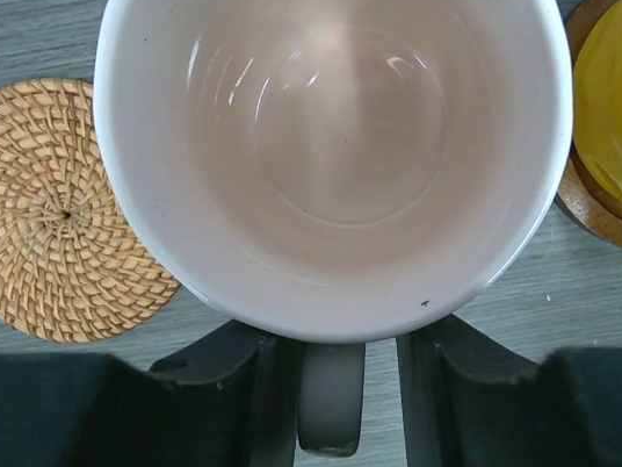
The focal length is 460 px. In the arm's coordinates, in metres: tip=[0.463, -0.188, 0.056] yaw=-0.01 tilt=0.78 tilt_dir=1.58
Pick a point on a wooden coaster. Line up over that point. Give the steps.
Wooden coaster: at (613, 220)
Where the gripper would land: (349, 280)
Offset right in the picture ≈ 0.098 m
Offset up in the picture ≈ 0.019 m
Picture right, in the arm's axes = (cos(yaw), sin(yaw)) = (cos(-0.01), sin(-0.01)) = (1.000, -0.010)
Picture up, in the arm's axes = (-sin(yaw), cos(yaw)) = (0.010, 1.000)
Move = offset right × picture right + offset up × picture up = 0.098 × (1.000, -0.010) + 0.019 × (0.010, 1.000) = (0.098, 0.018) m
Goal = tip + move = (0.463, -0.188) + (0.098, 0.018) = (0.561, -0.170) m
Length of the move = √(0.098² + 0.018²) = 0.100 m
Already lined up (within 0.02 m)? 0.100 ≥ 0.02, so no
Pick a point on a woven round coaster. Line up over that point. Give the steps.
Woven round coaster: at (71, 278)
Where the gripper would land: (349, 280)
Offset right in the picture ≈ -0.115 m
Offset up in the picture ≈ -0.008 m
Picture right, in the arm's axes = (cos(yaw), sin(yaw)) = (cos(-0.01), sin(-0.01)) = (1.000, -0.010)
Picture up, in the arm's axes = (-sin(yaw), cos(yaw)) = (0.010, 1.000)
Move = offset right × picture right + offset up × picture up = -0.115 × (1.000, -0.010) + (-0.008) × (0.010, 1.000) = (-0.115, -0.007) m
Goal = tip + move = (0.463, -0.188) + (-0.115, -0.007) = (0.348, -0.195) m
Length of the move = √((-0.115)² + (-0.007)²) = 0.115 m
Already lined up (within 0.02 m)? 0.115 ≥ 0.02, so no
